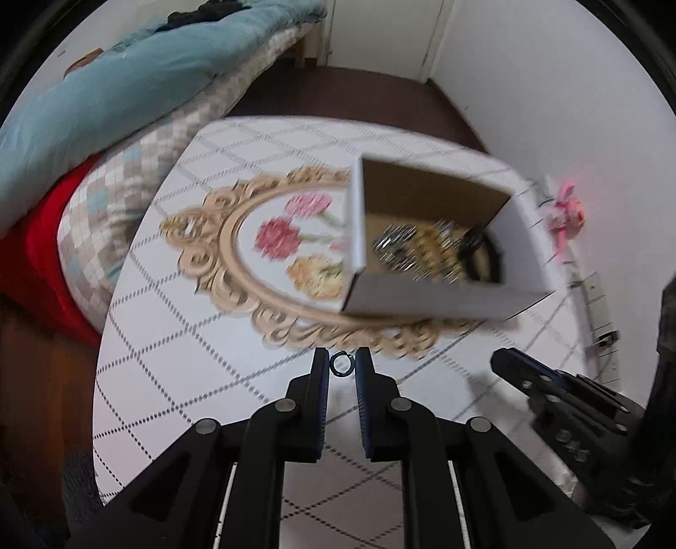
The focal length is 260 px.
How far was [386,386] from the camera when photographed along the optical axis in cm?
8.9

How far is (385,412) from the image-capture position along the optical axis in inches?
2.99

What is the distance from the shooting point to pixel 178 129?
301 millimetres

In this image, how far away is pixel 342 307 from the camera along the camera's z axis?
0.659 ft

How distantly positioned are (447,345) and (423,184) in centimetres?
15.0

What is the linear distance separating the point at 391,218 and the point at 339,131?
17.5 cm

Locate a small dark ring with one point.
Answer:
(341, 363)

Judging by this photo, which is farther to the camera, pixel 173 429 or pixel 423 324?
pixel 423 324

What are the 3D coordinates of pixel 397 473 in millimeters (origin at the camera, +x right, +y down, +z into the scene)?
(44, 144, 159)

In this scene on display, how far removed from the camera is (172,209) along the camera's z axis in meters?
0.234

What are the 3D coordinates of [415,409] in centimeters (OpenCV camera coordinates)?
(2.4, 3.9, 7.3)

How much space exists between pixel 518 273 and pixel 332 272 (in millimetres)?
183

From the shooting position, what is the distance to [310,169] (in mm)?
281

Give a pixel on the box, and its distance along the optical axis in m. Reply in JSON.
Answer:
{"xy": [426, 301], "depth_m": 0.185}

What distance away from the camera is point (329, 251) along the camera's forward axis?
0.771ft

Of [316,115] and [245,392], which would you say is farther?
[316,115]

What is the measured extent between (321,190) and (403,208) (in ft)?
0.296

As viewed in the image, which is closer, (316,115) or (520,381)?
(520,381)

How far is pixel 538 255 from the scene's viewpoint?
18.4 cm
